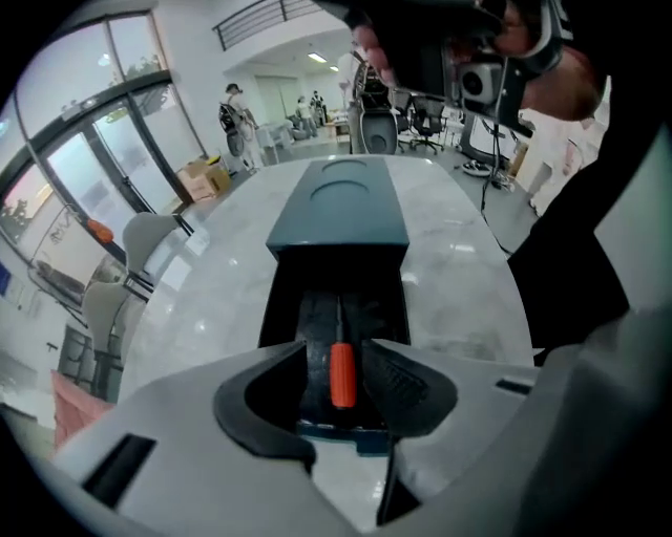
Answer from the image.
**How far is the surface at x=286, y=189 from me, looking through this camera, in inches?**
14.8 in

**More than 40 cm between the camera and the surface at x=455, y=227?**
nope

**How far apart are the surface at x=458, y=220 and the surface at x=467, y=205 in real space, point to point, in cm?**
7.3 cm

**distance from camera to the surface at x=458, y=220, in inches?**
9.1 in

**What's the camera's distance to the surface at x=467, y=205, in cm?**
25.5 cm

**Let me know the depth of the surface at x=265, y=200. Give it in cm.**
35.6 cm

